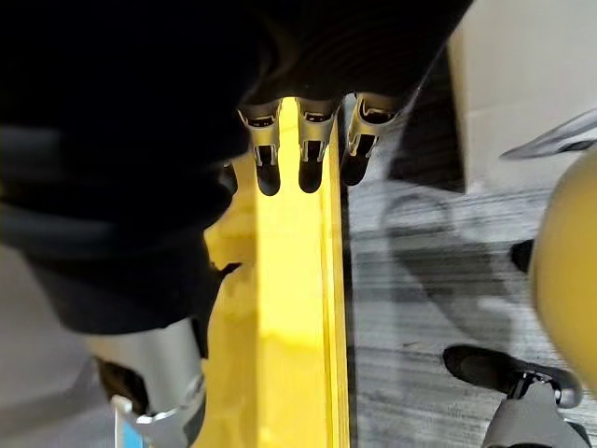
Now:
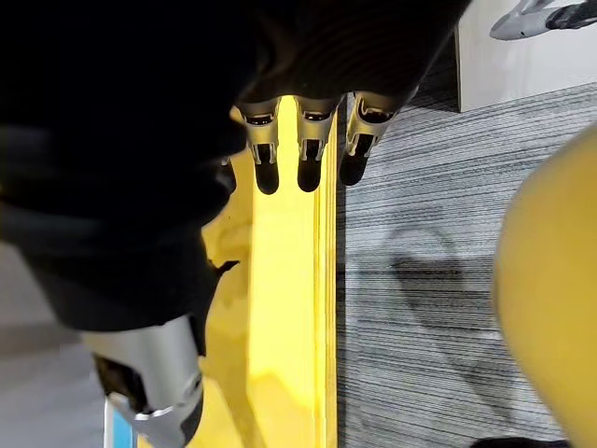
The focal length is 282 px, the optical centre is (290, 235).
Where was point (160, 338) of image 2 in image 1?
on the gripper
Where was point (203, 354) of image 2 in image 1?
on the gripper
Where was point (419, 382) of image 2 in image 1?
out of view
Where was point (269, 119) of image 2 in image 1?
on the gripper
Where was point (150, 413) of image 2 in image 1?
on the gripper
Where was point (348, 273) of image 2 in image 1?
[359, 352]
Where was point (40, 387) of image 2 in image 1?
out of view
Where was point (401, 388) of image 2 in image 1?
out of view
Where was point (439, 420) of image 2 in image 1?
out of view
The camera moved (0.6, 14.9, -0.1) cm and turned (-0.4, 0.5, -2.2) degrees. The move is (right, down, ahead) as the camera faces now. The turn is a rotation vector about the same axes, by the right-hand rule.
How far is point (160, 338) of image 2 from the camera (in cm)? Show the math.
In image 1: it moves with the camera, so can't triangulate
Depth by eye ≈ 5.8 cm
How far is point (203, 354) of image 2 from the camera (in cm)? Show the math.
In image 1: it moves with the camera, so can't triangulate
Depth by eye ≈ 7.2 cm
